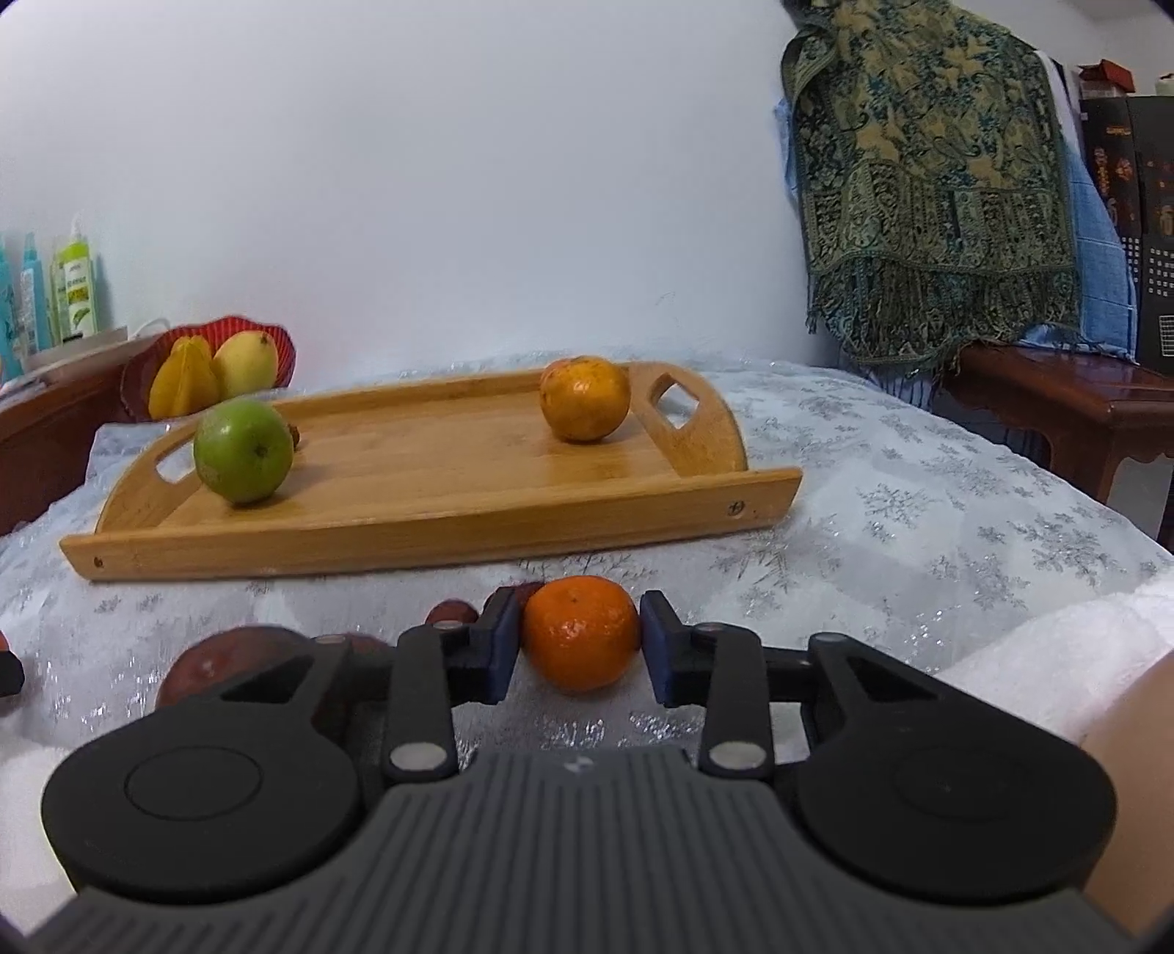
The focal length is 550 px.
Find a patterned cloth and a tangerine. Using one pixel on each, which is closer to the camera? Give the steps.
Patterned cloth: at (927, 130), depth ≈ 57.3 cm
Tangerine: at (580, 624), depth ≈ 12.5 cm
Comparison: 12.5 < 57.3
Answer: tangerine
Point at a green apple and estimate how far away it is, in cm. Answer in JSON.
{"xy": [242, 448], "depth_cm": 24.6}
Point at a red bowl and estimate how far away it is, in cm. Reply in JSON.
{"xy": [140, 372], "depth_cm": 46.7}
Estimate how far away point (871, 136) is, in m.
0.553
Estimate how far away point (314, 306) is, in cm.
68.7
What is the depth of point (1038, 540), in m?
0.210
